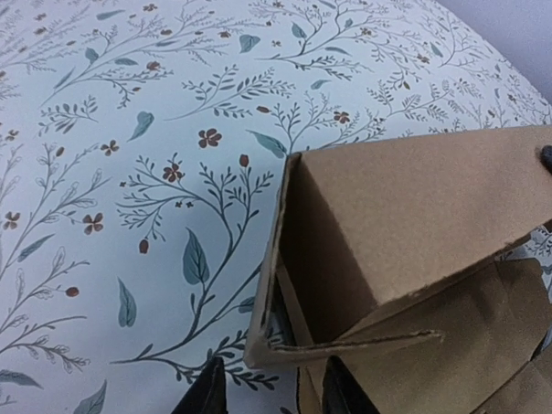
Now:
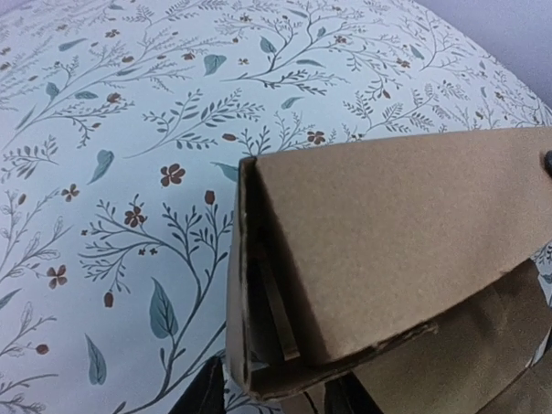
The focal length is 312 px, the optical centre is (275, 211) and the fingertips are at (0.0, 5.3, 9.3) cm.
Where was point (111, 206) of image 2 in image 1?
[151, 161]
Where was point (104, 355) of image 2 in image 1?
[135, 299]
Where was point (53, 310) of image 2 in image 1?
[87, 254]
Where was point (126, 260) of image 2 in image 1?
[163, 211]
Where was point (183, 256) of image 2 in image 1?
[217, 210]
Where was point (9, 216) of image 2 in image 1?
[46, 166]
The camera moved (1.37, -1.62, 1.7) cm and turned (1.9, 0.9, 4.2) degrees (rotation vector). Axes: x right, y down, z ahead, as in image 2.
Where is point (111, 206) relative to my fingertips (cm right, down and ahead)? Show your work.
Same point in image 1: (151, 161)
Lens distortion: too large to triangulate
Depth ≈ 17.0 cm
Right of the camera ≈ -9.8 cm
Down from the camera ≈ -0.3 cm
Offset = (right, down, depth) - fingertips = (-9.8, -0.3, 17.0) - (0.0, 5.3, 9.3) = (-9.8, -5.6, 7.7) cm
Between the fingers? no
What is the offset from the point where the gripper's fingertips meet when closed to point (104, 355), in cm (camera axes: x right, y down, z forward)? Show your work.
Same point in image 1: (135, 299)
Lens distortion: too large to triangulate
Depth ≈ 13.0 cm
Right of the camera ≈ -8.6 cm
Down from the camera ≈ 7.3 cm
Offset = (right, down, depth) - fingertips = (-8.6, 7.3, 13.0) - (0.0, 5.3, 9.3) = (-8.6, 2.0, 3.7) cm
Between the fingers? no
